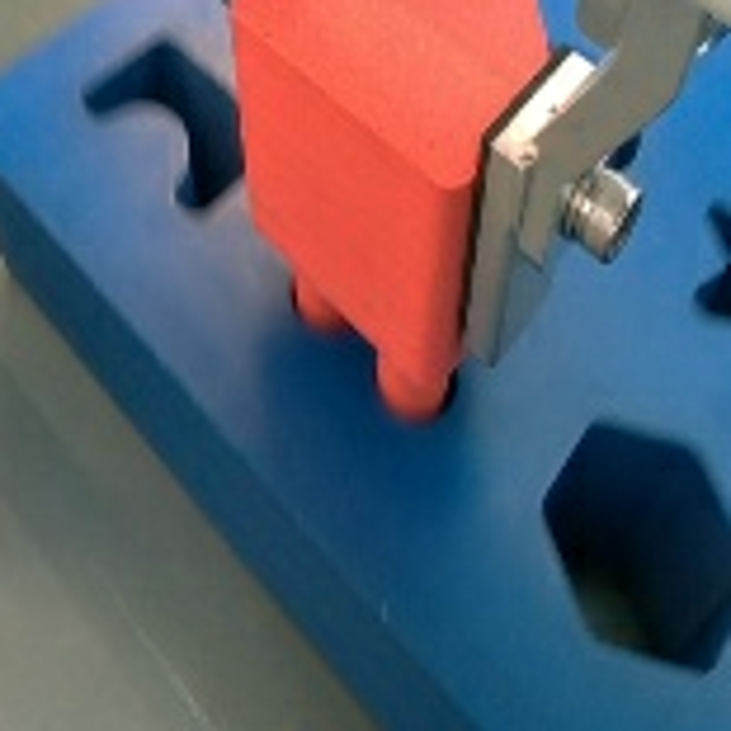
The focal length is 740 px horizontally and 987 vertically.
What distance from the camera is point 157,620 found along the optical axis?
184 mm

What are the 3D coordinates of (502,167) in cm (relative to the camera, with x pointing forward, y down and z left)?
(10.8, -2.2, -2.0)

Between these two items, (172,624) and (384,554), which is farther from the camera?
(172,624)

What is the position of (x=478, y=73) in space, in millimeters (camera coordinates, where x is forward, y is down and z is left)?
(119, -36, -18)

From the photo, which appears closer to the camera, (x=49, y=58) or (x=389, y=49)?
(x=389, y=49)

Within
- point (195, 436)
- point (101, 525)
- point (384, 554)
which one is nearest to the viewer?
point (384, 554)

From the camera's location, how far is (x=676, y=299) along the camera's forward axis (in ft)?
0.58

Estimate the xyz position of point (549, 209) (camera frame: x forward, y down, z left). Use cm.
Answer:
(10.8, -1.7, -2.7)

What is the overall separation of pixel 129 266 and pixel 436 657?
96mm

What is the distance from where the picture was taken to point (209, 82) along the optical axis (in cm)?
20.5

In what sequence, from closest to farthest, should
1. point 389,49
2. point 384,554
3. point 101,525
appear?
point 389,49
point 384,554
point 101,525

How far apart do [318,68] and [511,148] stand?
0.112 ft

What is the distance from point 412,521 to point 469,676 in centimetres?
2.5

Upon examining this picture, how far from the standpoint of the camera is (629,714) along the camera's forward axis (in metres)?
0.13

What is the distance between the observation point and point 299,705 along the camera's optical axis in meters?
0.18

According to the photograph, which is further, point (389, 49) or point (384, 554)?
point (384, 554)

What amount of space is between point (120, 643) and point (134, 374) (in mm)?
50

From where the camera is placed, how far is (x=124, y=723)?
17.3cm

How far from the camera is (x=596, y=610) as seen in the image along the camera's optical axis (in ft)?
0.63

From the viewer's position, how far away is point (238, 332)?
0.16m

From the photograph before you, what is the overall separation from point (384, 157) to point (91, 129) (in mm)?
108

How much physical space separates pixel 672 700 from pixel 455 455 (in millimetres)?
53

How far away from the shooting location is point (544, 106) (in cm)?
11.0
